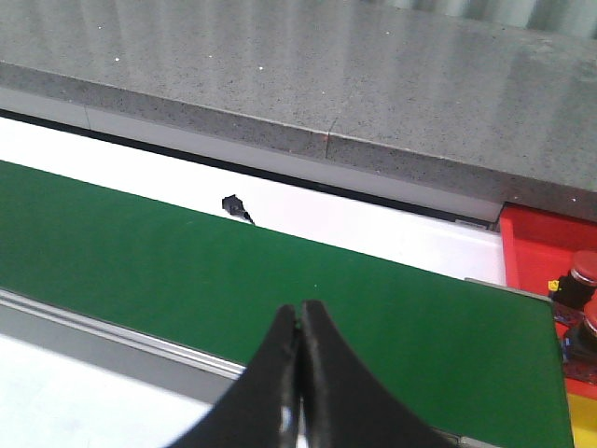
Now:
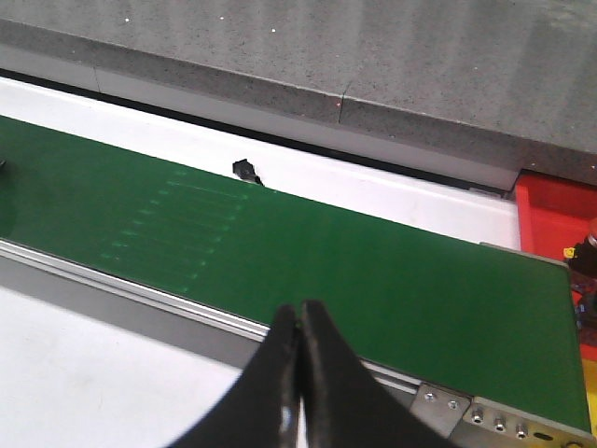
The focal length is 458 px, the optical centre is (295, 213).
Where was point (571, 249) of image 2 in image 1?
[555, 282]
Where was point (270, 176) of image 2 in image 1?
[259, 213]
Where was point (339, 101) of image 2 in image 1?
[325, 137]
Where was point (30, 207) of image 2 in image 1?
[17, 251]
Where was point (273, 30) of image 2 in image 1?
[261, 68]
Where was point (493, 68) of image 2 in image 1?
[475, 103]
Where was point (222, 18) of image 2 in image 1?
[211, 56]
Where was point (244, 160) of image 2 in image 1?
[233, 195]
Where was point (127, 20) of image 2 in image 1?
[117, 59]
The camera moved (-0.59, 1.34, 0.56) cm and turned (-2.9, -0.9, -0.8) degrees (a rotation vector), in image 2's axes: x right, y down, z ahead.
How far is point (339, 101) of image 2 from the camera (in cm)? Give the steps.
Same point in image 1: (325, 137)
Lens distortion: small
Without the rotation = (325, 137) rotated by (2.9, 0.9, 0.8) degrees = (334, 113)
Parallax in y = 113 - 101 = 12 px
Pixels from centre = 113 - 213 = -100 px
Depth = (focal length × move down - pixels from centre × move ahead) / parallax = (458 × 1.34 - (-100) × 0.56) / 12 = (613.72 - (-56)) / 12 = 669.72 / 12 = 55.8 cm
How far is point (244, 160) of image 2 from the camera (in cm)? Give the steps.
Same point in image 1: (233, 195)
Lens distortion: small
Without the rotation = (233, 195) rotated by (2.9, 0.9, 0.8) degrees = (241, 171)
Parallax in y = 171 - 160 = 11 px
Pixels from centre = 171 - 213 = -42 px
Depth = (focal length × move down - pixels from centre × move ahead) / parallax = (458 × 1.34 - (-42) × 0.56) / 11 = (613.72 - (-23.52)) / 11 = 637.24 / 11 = 57.9 cm
